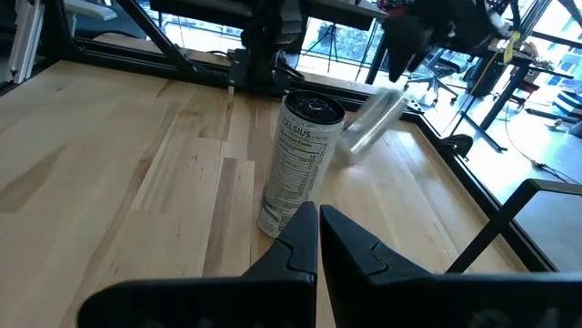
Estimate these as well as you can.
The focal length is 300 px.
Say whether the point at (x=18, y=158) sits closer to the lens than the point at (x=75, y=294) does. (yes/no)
no
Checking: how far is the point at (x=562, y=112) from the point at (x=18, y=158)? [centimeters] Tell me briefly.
About 519.4 centimeters.
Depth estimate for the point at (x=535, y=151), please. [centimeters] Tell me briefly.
Close to 305.4 centimeters.
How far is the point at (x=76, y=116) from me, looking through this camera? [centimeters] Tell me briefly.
Roughly 41.7 centimeters from the viewpoint.
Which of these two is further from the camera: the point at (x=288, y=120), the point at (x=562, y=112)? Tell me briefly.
It would be the point at (x=562, y=112).
